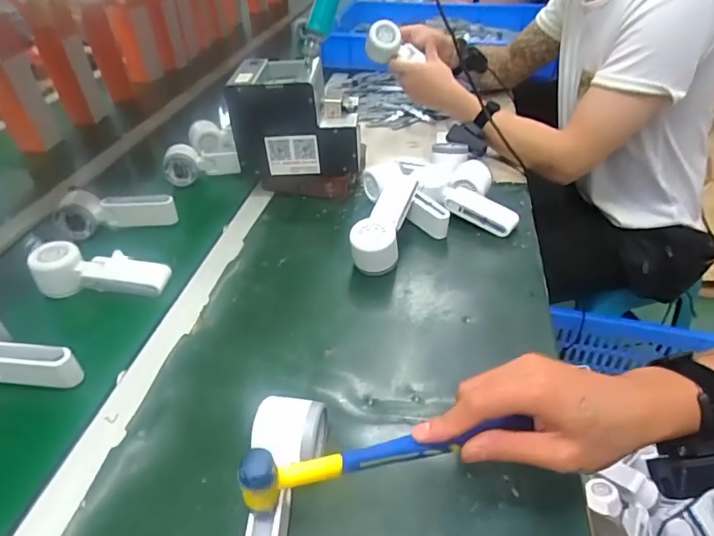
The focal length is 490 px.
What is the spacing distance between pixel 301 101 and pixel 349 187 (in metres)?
0.17

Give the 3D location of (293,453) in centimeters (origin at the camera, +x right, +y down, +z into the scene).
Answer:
(-5.0, 14.6, 38.6)

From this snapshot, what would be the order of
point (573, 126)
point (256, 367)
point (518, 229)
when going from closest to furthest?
point (256, 367) < point (518, 229) < point (573, 126)

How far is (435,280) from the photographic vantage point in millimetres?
596

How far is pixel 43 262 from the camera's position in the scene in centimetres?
58.7

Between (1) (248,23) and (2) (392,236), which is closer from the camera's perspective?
(2) (392,236)

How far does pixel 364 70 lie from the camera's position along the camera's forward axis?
1.17m

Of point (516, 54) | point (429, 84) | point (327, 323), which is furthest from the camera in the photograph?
point (516, 54)

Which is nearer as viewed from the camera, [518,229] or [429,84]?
[518,229]

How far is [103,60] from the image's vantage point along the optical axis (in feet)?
3.90

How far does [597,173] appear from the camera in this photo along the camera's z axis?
86.4cm

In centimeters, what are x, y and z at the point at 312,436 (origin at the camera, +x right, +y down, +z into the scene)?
(-3.6, 13.6, 39.6)

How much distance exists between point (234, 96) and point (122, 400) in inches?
15.97

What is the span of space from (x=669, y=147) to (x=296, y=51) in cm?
114.0

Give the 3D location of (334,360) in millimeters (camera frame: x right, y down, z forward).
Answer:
(-23, 96, 506)

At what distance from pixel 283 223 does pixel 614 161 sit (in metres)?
0.58

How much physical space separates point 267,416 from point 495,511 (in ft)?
0.64

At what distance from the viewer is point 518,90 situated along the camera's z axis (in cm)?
109.8

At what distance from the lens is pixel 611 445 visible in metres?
0.33

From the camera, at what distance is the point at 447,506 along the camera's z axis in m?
0.39

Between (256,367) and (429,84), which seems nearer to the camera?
(256,367)

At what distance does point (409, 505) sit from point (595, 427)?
0.531 feet

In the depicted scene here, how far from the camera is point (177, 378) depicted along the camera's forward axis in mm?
478
